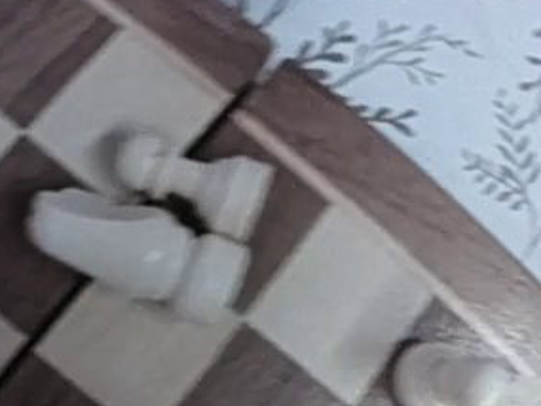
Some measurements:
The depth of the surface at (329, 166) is 13.7 cm.
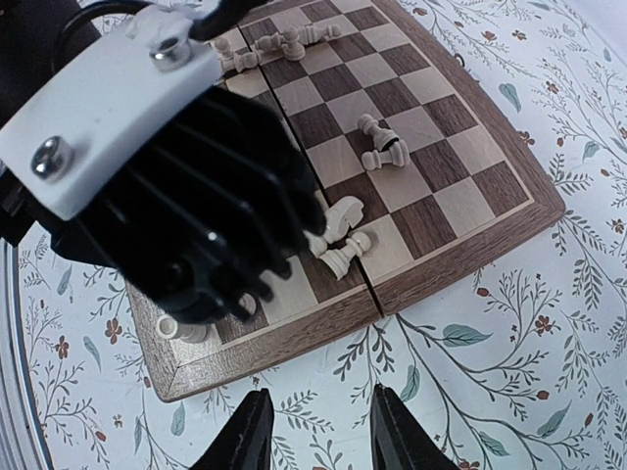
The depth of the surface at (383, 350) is 18.9 cm.
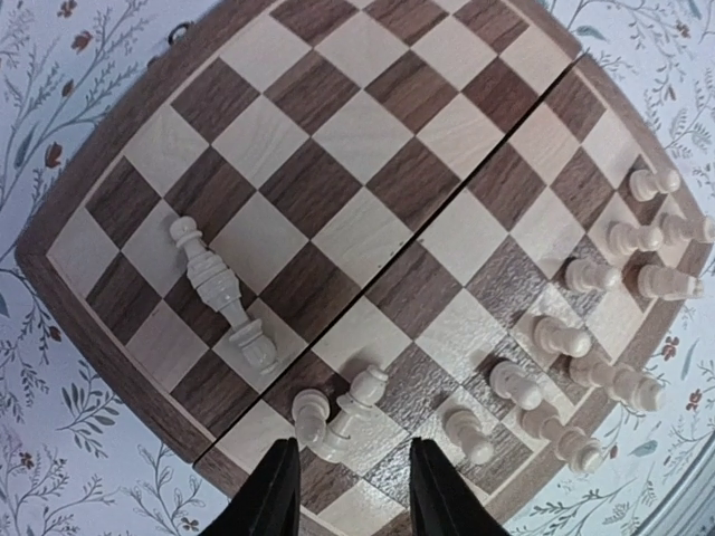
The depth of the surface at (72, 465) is 16.9 cm.
